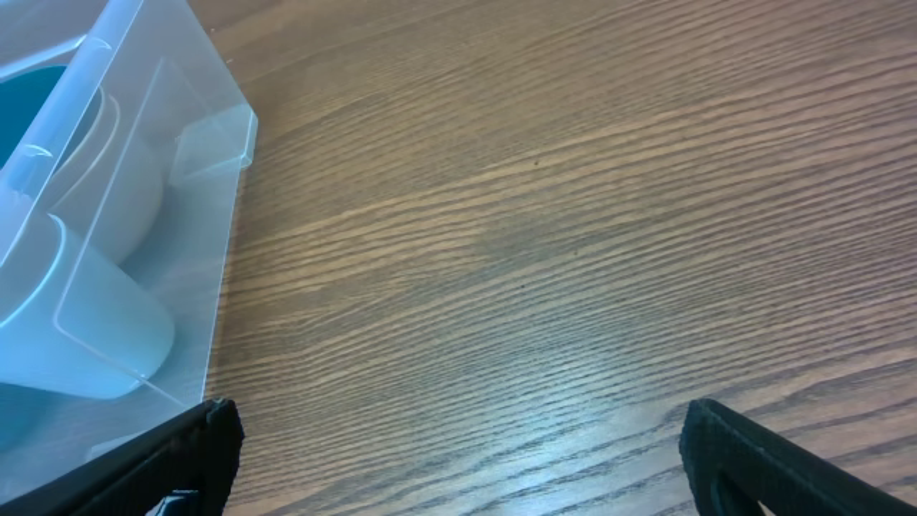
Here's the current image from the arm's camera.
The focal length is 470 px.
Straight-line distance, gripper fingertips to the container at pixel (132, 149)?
~23.7 cm
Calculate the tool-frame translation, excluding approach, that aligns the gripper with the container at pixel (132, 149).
16.7 cm left / 2.2 cm up
